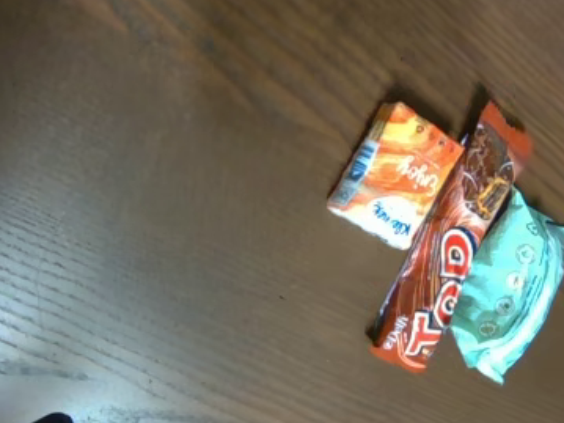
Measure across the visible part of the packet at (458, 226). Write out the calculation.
True span ~ 16.9 cm
Endpoints: (393, 361), (509, 124)
Span in pixels = sqrt((509 - 393)**2 + (361 - 124)**2) = 264 px
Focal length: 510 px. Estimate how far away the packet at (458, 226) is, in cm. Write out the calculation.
Depth = focal length * true span / span in pixels = 510 * 16.9 / 264 = 32.6 cm
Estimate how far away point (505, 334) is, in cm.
33.2
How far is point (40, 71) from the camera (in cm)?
25.6
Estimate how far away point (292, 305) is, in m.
0.328
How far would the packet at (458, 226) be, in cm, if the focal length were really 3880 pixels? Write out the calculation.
Depth = focal length * true span / span in pixels = 3880 * 16.9 / 264 = 248.4 cm
